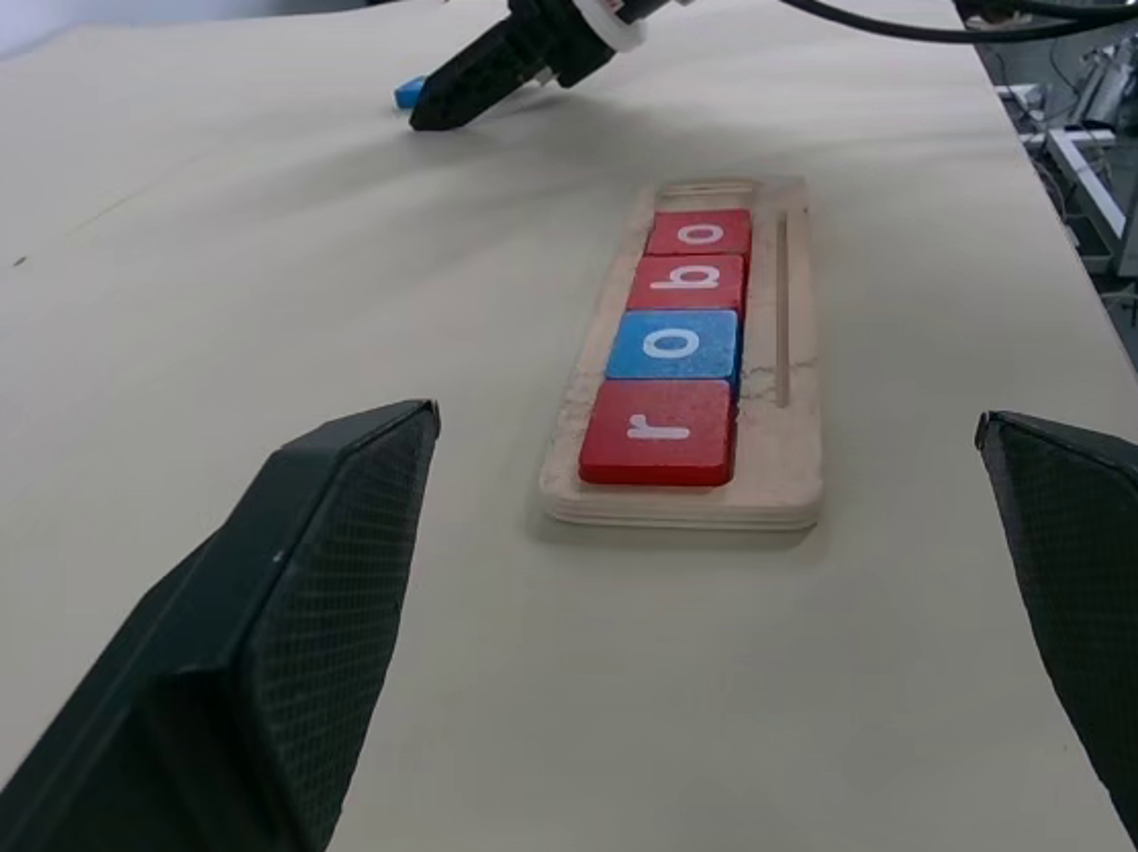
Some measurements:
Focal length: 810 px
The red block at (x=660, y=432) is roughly 32 mm across.
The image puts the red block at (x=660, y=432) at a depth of 176 mm.
